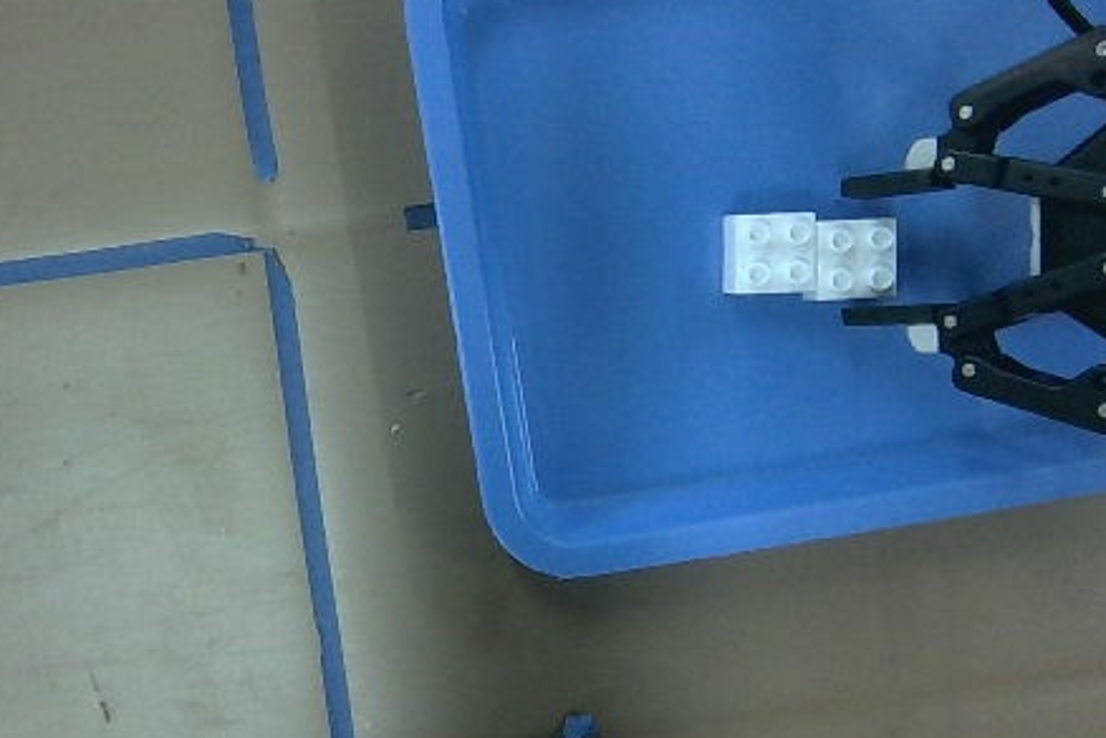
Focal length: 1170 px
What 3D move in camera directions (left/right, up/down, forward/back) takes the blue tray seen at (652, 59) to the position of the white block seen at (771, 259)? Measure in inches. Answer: 1.8 right / 3.3 down / 0.4 back
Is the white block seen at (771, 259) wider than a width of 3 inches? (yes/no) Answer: no
